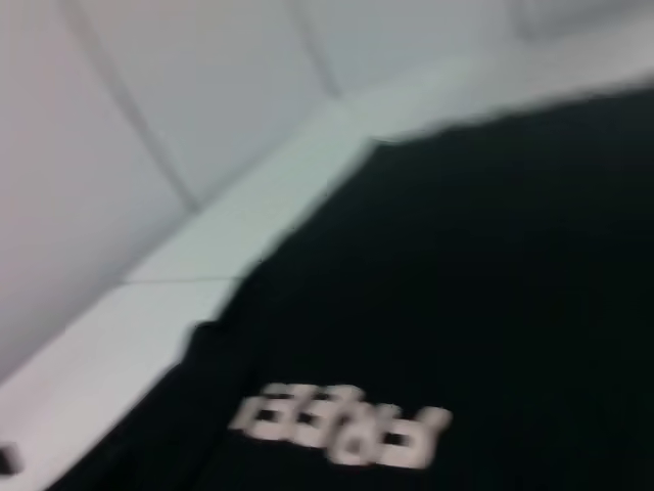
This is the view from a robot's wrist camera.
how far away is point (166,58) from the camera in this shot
100.3 centimetres
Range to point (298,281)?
63.5 centimetres
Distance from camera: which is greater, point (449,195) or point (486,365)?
point (449,195)
